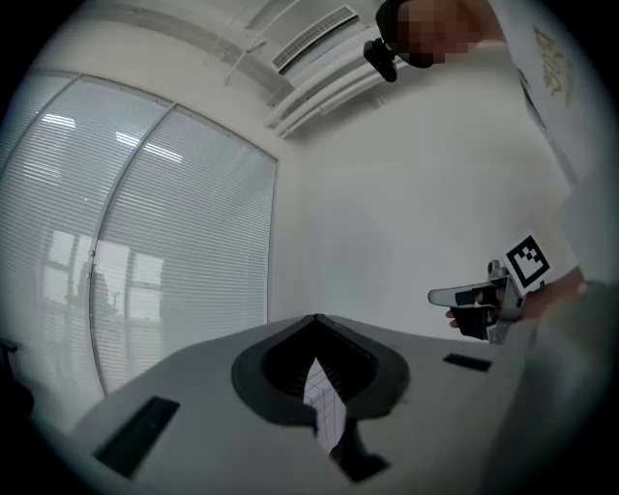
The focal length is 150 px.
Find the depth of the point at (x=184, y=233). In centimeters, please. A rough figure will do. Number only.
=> 67
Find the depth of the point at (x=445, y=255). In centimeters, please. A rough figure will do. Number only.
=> 59
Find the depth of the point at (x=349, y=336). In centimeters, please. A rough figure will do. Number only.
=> 7
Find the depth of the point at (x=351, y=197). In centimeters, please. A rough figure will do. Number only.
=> 103
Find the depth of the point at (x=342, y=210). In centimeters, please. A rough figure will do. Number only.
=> 106
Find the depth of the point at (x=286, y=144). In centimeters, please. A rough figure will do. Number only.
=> 145
